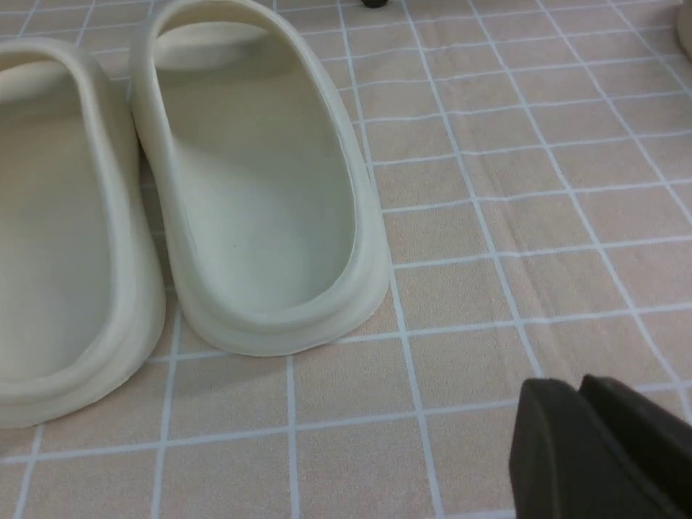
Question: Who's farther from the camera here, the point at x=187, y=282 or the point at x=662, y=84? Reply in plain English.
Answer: the point at x=662, y=84

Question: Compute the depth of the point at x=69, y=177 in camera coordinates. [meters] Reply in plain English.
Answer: Depth: 0.327 meters.

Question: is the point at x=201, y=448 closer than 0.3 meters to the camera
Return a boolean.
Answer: true

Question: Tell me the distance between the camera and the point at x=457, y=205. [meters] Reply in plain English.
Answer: Depth: 0.328 meters.

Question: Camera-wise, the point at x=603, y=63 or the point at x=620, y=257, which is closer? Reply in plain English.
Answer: The point at x=620, y=257, by the look of it.

